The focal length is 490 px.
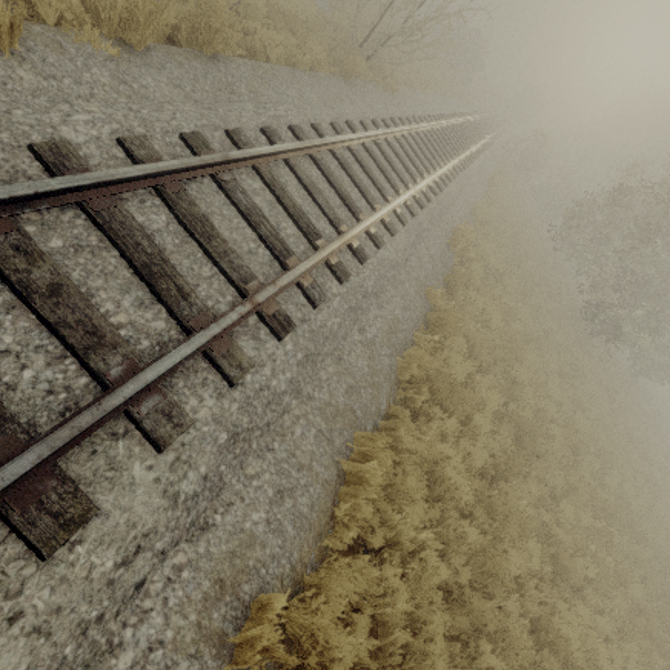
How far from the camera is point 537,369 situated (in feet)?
47.4

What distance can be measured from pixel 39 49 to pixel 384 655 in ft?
22.8

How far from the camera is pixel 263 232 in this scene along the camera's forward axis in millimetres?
5963

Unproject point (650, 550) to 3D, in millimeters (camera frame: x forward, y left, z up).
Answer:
(13065, -8743, -5982)

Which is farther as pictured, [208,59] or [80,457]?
[208,59]

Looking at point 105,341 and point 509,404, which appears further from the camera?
point 509,404

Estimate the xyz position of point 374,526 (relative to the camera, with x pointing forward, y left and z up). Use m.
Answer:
(5.36, -0.45, -2.14)

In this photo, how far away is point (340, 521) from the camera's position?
493 cm

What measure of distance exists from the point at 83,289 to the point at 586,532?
11.2 meters

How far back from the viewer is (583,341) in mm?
22260

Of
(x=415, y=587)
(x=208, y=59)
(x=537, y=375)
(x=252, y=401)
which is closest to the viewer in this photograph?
(x=252, y=401)

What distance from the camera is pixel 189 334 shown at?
4.26 meters

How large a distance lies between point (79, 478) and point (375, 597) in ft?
12.1

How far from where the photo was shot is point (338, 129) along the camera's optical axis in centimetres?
1010

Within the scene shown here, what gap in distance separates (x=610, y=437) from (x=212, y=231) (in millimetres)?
16172

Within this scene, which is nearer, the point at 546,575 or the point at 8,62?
the point at 8,62

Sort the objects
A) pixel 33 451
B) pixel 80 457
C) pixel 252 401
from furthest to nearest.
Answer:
pixel 252 401 → pixel 80 457 → pixel 33 451

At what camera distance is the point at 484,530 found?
24.3 ft

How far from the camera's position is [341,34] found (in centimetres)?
1603

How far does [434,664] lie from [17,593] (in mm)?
4118

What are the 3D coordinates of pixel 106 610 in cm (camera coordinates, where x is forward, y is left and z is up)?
(282, 134, -162)
